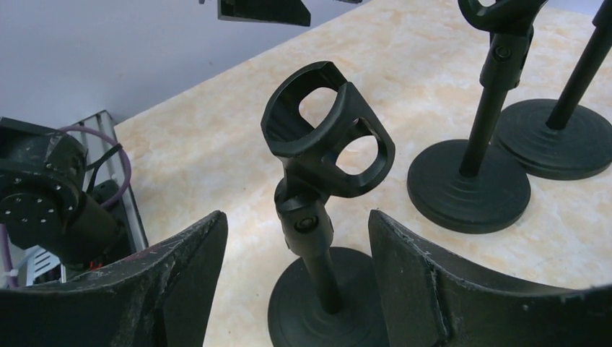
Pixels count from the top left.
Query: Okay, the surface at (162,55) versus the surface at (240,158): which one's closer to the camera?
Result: surface at (240,158)
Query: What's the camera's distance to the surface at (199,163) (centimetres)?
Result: 42.0
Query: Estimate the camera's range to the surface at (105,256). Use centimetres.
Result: 33.1
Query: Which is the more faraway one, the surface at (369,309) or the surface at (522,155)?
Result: surface at (522,155)
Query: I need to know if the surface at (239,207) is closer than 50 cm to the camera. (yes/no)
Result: yes
